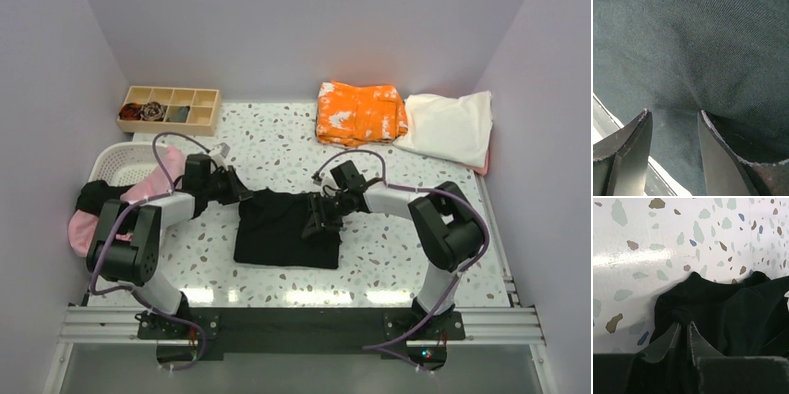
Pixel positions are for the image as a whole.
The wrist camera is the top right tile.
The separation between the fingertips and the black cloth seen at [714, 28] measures 3 in.
